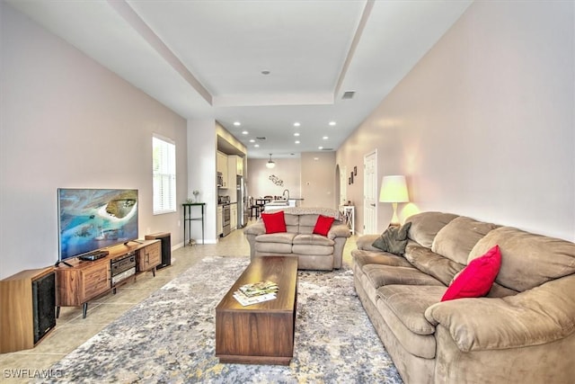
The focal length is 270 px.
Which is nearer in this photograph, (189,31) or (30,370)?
(30,370)

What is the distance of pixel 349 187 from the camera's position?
29.2 ft

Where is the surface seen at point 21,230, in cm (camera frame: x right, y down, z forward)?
(-246, 36, 252)

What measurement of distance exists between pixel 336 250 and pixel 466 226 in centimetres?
210

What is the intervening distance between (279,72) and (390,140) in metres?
2.23

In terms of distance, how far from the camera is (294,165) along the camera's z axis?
14.0 m

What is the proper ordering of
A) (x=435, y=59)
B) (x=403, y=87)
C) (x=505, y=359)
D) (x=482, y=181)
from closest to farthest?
(x=505, y=359) → (x=482, y=181) → (x=435, y=59) → (x=403, y=87)

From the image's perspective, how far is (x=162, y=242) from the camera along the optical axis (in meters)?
4.32

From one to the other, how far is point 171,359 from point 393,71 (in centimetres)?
423

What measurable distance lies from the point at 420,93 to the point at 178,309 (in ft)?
12.8

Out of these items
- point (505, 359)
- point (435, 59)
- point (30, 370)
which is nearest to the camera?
point (505, 359)

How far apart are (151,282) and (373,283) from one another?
2.95 meters

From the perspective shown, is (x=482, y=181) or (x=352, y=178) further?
(x=352, y=178)

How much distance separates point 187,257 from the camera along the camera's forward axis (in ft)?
16.4

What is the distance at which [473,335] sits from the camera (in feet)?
4.12

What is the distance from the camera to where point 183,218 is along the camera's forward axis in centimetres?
605

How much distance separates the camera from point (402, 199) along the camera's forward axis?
3.83m

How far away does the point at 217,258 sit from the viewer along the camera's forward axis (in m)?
4.91

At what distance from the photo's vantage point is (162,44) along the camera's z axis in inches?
134

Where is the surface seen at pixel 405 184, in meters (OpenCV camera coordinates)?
(1.70, -0.10, 3.91)

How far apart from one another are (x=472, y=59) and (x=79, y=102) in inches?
166

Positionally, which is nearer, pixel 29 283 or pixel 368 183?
pixel 29 283

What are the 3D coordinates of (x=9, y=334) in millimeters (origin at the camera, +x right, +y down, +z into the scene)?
(-2160, 1110, 2115)
